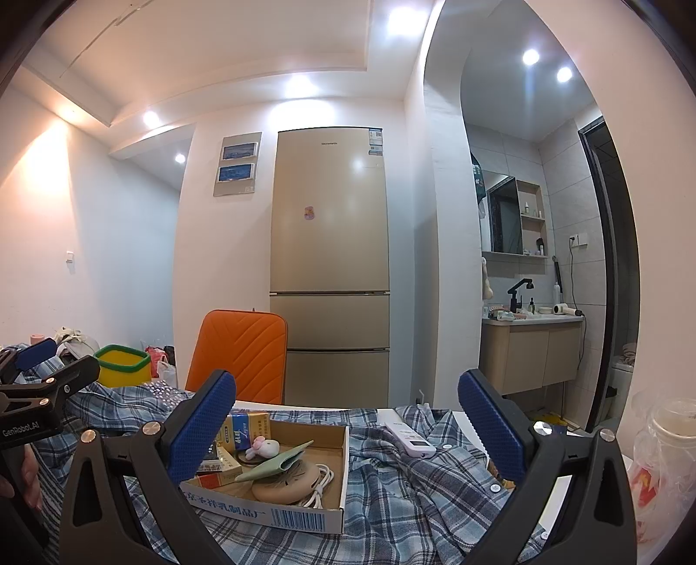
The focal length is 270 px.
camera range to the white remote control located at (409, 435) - 0.35 m.
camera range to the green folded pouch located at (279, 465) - 0.22 m.
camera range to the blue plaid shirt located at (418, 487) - 0.24 m.
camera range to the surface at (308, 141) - 1.14 m.
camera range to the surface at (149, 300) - 2.70 m.
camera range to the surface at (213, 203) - 1.65 m.
